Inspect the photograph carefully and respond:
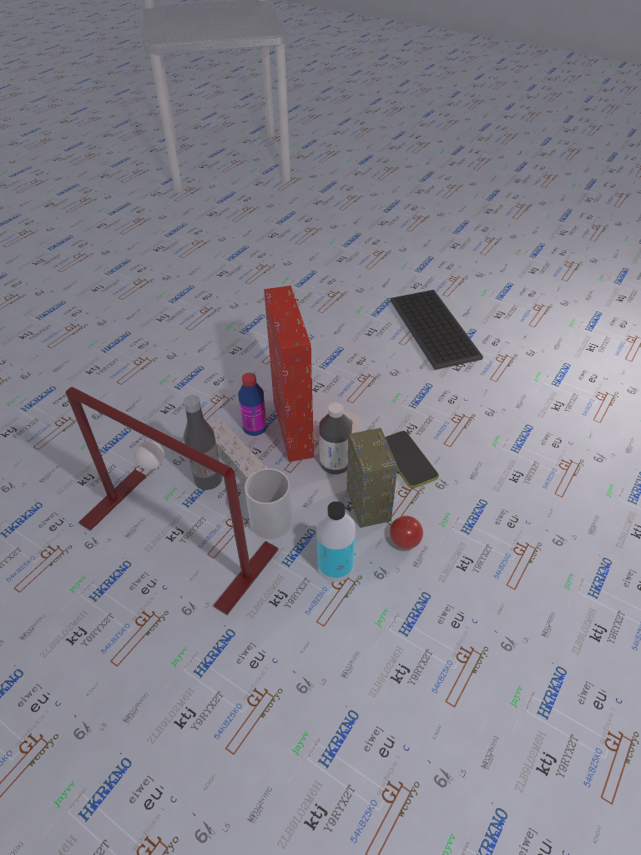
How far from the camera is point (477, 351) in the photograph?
64.29 inches

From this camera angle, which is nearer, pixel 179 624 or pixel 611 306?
pixel 179 624

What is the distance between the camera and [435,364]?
1.602 metres

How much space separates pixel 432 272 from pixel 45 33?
2921 millimetres

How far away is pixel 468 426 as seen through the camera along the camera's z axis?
1.477 metres

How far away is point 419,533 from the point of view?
1.223 meters

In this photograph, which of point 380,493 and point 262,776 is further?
point 380,493

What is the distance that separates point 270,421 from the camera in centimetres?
149.4

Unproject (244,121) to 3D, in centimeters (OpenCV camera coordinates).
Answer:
(-30.9, -125.2, 266.6)

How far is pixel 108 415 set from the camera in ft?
3.529

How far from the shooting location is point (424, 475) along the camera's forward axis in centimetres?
136.9

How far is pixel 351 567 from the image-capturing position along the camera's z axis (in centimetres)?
120.3

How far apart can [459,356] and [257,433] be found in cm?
54.6

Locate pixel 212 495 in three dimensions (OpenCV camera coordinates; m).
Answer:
(-0.224, 0.141, 1.349)

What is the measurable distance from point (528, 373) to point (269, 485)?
0.730 meters

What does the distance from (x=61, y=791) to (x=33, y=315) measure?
1238 millimetres

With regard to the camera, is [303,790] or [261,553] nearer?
[303,790]
